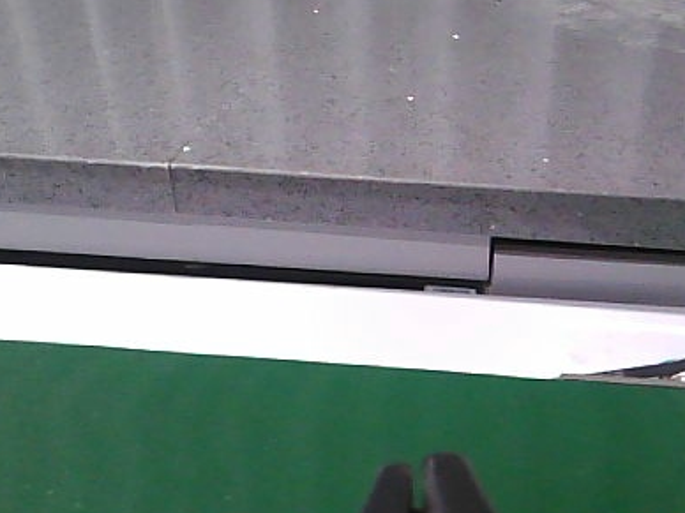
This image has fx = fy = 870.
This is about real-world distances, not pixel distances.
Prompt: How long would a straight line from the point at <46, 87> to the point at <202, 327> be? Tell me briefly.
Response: Straight-line distance, the point at <46, 87> to the point at <202, 327>: 27.7cm.

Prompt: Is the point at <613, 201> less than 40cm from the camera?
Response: no

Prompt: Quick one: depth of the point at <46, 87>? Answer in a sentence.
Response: Seen from the camera, the point at <46, 87> lies at a depth of 75.1cm.

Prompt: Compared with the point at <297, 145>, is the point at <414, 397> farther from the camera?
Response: no

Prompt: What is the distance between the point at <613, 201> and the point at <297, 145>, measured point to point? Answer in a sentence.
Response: The vector from the point at <613, 201> to the point at <297, 145> has a length of 23.1cm.

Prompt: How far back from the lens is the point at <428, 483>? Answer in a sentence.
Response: The point at <428, 483> has a depth from the camera of 10.2cm.

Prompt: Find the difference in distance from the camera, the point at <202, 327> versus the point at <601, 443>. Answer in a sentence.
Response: From the viewpoint, the point at <202, 327> is farther than the point at <601, 443> by approximately 21.6cm.

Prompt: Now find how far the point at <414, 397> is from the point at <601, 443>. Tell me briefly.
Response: Straight-line distance, the point at <601, 443> to the point at <414, 397>: 9.3cm.

